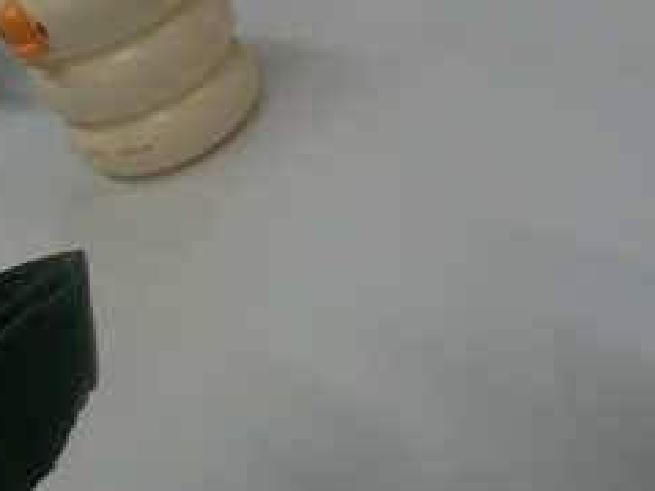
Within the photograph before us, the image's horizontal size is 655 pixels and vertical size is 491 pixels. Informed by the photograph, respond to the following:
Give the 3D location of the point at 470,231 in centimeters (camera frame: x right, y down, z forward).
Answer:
(4.9, -0.5, 20.5)

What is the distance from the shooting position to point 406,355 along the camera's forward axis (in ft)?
0.584

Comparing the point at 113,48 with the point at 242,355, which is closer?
the point at 242,355

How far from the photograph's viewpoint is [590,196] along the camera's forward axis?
7.90 inches

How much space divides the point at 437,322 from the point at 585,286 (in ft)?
0.146

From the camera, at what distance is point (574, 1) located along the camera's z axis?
0.292 meters

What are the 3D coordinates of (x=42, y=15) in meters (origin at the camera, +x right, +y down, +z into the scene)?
(-0.110, -0.089, 0.227)

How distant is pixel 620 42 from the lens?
10.12 inches

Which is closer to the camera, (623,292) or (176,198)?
(623,292)

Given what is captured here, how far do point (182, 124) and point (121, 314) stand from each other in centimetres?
9.2

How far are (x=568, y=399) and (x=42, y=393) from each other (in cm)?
12.8

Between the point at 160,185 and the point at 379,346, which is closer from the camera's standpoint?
the point at 379,346

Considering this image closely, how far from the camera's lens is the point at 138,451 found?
18.2 centimetres

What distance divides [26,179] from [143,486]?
220 millimetres

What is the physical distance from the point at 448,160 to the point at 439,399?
105 mm

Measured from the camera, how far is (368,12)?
35.0 cm

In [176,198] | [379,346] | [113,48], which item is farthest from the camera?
[176,198]

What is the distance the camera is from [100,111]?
25.8 cm

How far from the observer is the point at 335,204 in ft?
0.776

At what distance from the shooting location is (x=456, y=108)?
25.8 cm

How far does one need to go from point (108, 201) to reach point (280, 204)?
9.5cm

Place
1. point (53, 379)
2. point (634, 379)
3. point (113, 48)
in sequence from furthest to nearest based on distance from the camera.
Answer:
1. point (113, 48)
2. point (634, 379)
3. point (53, 379)

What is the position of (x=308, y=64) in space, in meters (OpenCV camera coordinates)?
(-0.011, -0.099, 0.326)
